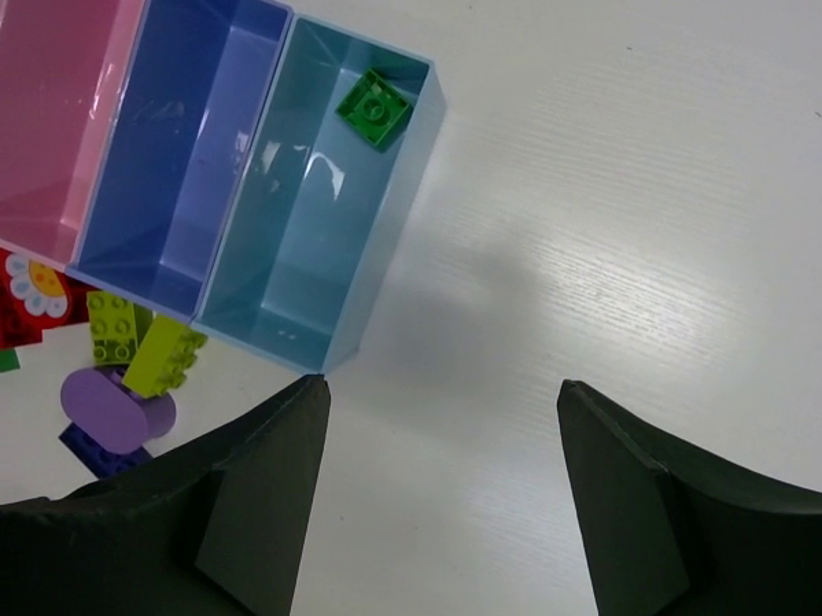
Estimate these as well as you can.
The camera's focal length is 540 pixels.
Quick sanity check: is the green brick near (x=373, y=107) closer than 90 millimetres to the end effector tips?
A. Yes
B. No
B
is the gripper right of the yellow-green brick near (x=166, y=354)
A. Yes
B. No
A
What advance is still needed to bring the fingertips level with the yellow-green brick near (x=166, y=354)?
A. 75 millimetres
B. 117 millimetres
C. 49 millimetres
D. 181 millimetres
B
